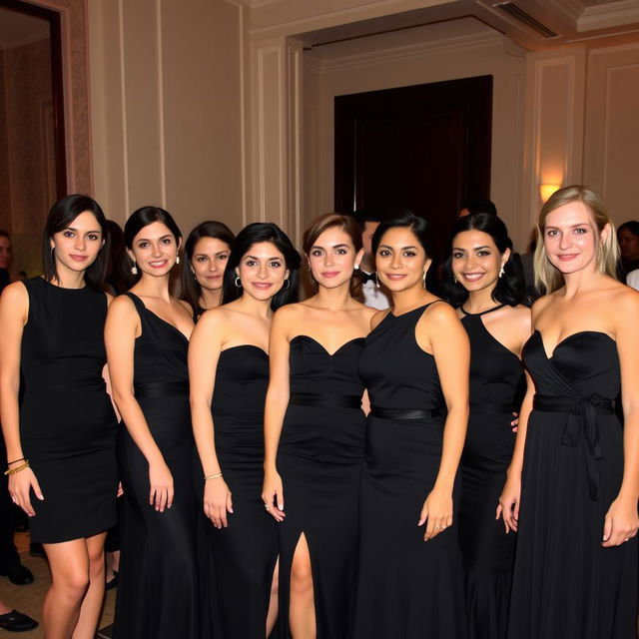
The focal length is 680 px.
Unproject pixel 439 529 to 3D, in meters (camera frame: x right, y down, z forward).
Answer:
(0.42, 0.74, 2.40)

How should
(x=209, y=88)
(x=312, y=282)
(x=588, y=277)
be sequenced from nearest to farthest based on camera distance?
(x=588, y=277)
(x=312, y=282)
(x=209, y=88)

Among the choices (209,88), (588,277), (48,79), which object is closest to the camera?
(588,277)

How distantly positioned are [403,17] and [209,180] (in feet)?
7.58

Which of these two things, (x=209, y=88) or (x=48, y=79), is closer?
(x=48, y=79)

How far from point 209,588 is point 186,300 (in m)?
1.33

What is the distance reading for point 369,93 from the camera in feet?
28.7

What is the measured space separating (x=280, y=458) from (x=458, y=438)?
0.70m

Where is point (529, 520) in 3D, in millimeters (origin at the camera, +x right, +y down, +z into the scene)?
(729, 698, 2371)

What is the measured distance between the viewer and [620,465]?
7.32 ft

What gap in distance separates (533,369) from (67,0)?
4662 mm

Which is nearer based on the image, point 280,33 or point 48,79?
point 48,79

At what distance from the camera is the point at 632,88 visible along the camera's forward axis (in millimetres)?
7219

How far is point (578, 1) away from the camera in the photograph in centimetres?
625

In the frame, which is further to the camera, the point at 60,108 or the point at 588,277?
the point at 60,108

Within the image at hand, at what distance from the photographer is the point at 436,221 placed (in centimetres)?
837

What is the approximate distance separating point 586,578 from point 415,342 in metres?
0.95

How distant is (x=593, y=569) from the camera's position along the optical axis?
2217mm

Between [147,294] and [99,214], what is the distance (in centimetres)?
37

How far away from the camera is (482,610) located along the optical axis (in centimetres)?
259

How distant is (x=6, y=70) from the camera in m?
4.75

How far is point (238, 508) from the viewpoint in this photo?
8.61 feet

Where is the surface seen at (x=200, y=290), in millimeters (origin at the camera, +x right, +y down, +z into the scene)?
(-607, -150, 3479)
